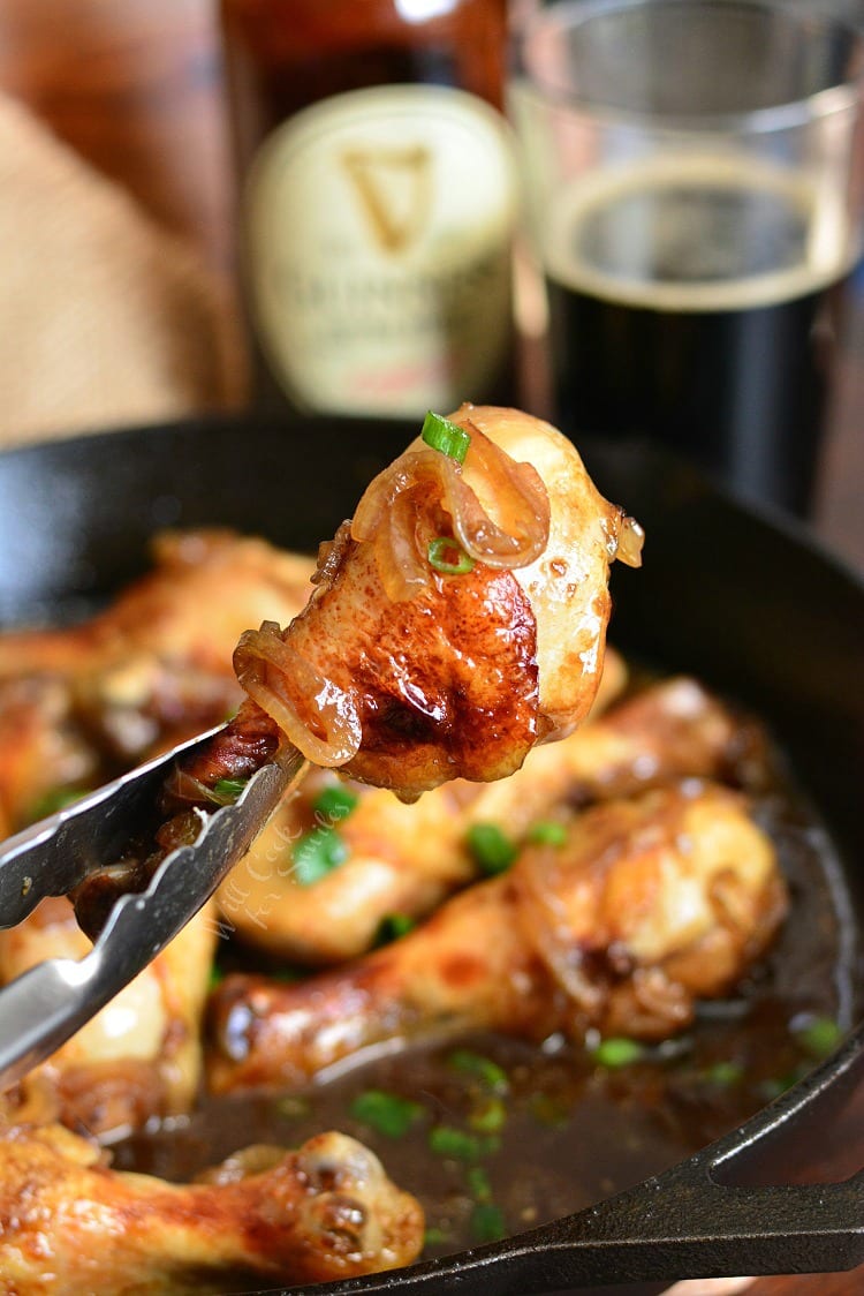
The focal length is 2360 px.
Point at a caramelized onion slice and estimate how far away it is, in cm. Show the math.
Pixel: (462, 505)
Endpoints: (351, 532), (545, 495)
Apparent span = √((545 − 351)² + (532 − 495)²) = 197 px
Real span ≈ 3.1 cm
Depth = focal length × real span ÷ apparent span = 2360 × 3.1 ÷ 197 = 37.1 cm
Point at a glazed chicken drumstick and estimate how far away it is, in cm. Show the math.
Pixel: (539, 943)
Endpoints: (209, 1064), (777, 863)
Apparent span = √((777 − 209)² + (1064 − 863)²) = 603 px
Real span ≈ 11.8 cm
Depth = focal length × real span ÷ apparent span = 2360 × 11.8 ÷ 603 = 46.2 cm
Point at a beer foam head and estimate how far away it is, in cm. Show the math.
Pixel: (698, 233)
Endpoints: (548, 233), (851, 233)
Apparent span = 851 − 548 = 303 px
Real span ≈ 7.6 cm
Depth = focal length × real span ÷ apparent span = 2360 × 7.6 ÷ 303 = 59.2 cm
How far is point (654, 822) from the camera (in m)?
0.47
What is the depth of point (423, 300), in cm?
60.7
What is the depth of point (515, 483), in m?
0.36
